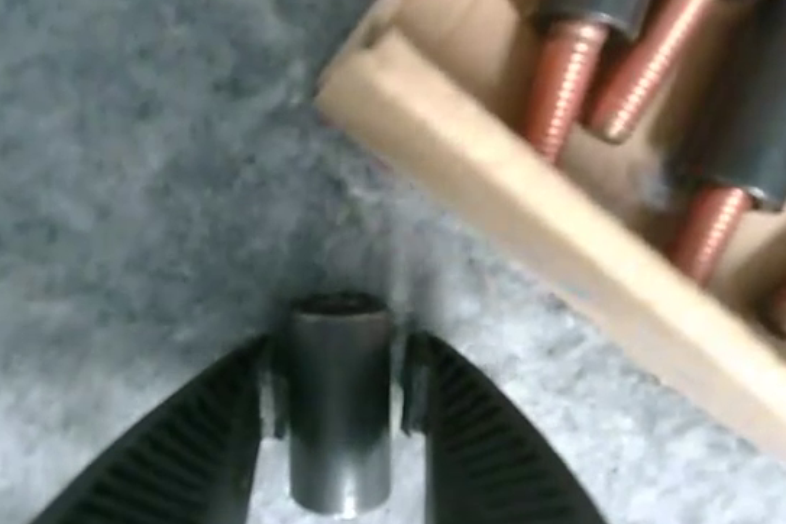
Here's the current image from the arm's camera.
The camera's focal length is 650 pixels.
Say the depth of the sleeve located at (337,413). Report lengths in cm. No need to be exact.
It's 10 cm away.
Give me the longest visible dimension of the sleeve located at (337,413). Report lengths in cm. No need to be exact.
It comes to about 3 cm.
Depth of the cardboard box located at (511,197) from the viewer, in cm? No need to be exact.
6 cm from the camera.
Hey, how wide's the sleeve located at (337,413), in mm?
Best guess: 17 mm.
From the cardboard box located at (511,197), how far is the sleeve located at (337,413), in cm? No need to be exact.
approx 5 cm
